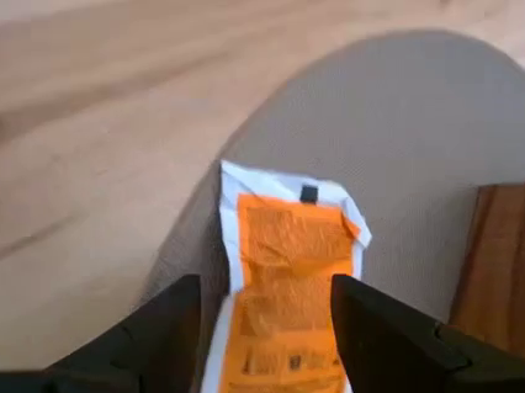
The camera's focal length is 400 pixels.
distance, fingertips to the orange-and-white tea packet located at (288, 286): 1.9 cm
